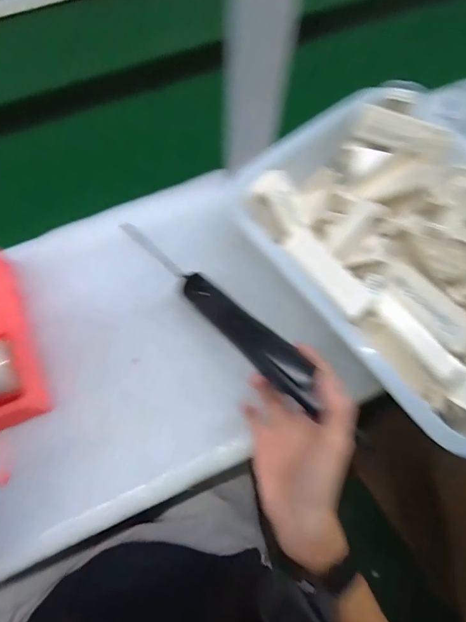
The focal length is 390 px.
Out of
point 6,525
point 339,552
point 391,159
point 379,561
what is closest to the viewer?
point 339,552

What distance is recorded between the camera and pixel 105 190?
0.622 metres

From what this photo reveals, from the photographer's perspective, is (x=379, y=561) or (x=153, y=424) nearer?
(x=153, y=424)

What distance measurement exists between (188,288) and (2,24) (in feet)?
1.870

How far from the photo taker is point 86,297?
1.435ft

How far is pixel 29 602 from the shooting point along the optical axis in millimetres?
494

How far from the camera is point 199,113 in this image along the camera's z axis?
0.619 metres

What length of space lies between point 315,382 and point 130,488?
22.5 cm

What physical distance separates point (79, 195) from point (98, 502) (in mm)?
447

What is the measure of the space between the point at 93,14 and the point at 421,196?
0.628 m

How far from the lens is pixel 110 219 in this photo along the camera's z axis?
18.86 inches

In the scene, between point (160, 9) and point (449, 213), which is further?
point (160, 9)

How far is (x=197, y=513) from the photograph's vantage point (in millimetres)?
537

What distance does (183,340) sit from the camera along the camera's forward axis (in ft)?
1.417

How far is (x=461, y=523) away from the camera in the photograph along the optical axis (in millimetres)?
613

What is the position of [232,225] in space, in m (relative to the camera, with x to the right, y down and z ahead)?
(-0.001, -0.094, 0.432)

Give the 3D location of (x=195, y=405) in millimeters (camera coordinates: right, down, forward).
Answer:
(-42, 104, 424)

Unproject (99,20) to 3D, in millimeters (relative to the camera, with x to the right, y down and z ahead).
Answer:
(-226, -489, 663)

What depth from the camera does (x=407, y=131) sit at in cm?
41.1

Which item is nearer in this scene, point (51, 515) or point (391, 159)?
point (51, 515)

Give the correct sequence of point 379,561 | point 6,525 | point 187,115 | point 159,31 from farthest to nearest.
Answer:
point 379,561
point 159,31
point 187,115
point 6,525

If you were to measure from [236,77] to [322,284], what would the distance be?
0.221 m

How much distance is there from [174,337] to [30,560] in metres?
0.253
